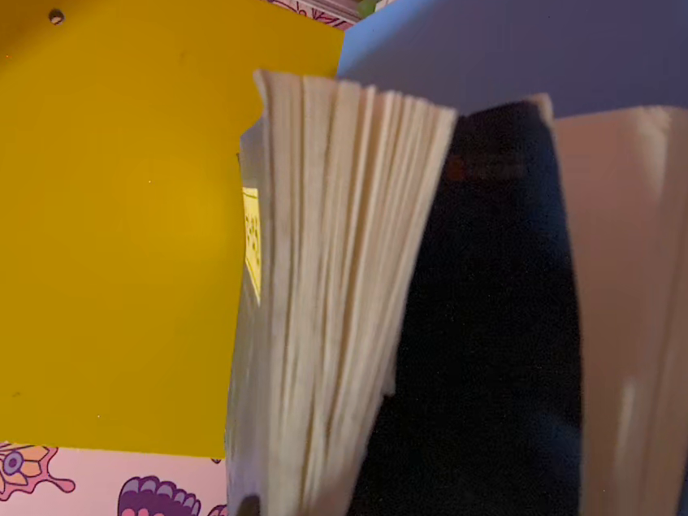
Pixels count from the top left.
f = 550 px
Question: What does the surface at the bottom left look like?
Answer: It is pink with a printed pattern that includes purple and orange butterfly-like shapes.

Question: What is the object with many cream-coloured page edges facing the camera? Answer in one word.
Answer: Book

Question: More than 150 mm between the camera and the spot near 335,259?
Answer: No.

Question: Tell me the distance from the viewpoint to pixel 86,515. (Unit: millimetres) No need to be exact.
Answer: That's 572 mm.

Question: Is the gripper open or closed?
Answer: The gripper's fingers can't be made out in this photo, so it isn't possible to tell.

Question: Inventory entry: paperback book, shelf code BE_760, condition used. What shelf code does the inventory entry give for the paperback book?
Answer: Shelf code BE_760

